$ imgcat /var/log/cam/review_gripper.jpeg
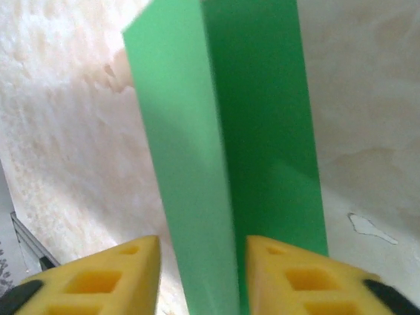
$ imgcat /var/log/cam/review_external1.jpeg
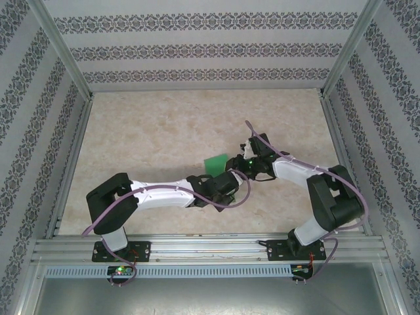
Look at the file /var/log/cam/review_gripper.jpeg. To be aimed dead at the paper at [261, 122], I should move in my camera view up.
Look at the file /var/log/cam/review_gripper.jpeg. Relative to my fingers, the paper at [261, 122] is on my right.
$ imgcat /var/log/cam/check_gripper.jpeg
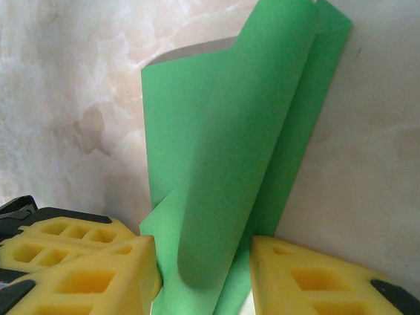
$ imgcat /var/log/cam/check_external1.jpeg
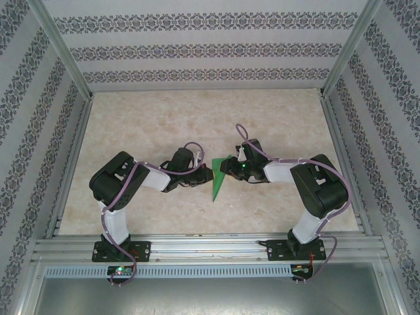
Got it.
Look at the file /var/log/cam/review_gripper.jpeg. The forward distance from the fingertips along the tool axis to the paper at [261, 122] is 0.047 meters.
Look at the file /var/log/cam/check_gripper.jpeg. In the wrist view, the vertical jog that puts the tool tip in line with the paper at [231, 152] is 0.037 meters up.
